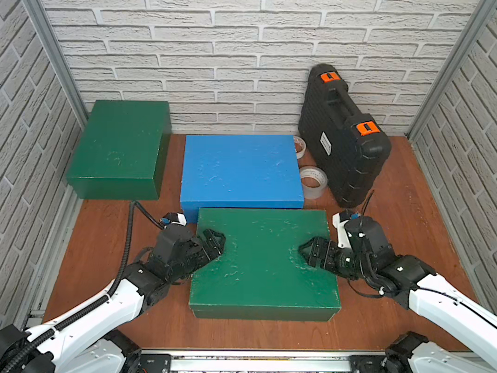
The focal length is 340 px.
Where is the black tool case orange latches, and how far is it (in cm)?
(327, 111), 98.4 cm
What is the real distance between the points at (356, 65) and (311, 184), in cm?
40.2
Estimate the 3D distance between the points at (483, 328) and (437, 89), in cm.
82.5
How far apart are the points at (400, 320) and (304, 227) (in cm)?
32.1
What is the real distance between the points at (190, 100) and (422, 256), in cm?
85.9
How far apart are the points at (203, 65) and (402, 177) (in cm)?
74.6
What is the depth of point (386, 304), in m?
0.86
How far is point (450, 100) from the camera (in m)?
1.07
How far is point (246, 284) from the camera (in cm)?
77.3
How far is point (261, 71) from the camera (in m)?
1.08
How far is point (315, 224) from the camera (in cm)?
86.9
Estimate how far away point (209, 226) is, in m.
0.86
